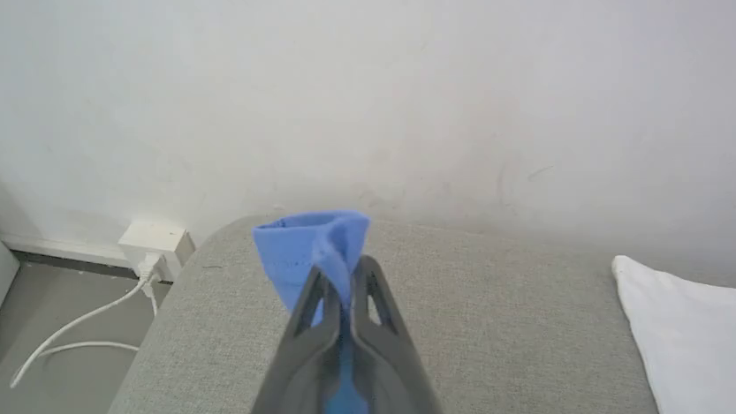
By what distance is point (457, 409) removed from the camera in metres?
0.291

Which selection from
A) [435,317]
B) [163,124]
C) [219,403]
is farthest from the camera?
[163,124]

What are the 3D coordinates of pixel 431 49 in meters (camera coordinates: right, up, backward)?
(0.058, 0.146, -0.411)

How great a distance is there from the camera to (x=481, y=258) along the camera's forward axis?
0.402 m

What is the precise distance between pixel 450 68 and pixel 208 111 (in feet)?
0.876

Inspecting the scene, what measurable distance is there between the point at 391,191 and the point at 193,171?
0.256 m

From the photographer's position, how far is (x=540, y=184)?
0.510 m

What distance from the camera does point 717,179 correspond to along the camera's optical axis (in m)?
0.473

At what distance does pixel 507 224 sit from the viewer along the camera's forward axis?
1.838 ft

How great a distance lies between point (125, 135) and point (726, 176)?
692 mm

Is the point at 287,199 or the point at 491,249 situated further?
the point at 287,199

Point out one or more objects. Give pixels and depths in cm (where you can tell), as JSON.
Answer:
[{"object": "white cable", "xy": [66, 328]}, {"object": "wall socket", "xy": [152, 239], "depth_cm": 65.7}]

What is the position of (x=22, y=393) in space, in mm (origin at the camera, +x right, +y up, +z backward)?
(-560, -301, -656)

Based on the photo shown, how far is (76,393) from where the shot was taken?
0.645 m

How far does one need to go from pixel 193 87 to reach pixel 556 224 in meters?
0.458

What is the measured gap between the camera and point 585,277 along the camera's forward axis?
38.8cm

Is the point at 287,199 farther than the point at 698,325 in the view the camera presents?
Yes

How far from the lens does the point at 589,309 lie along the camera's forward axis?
360 mm
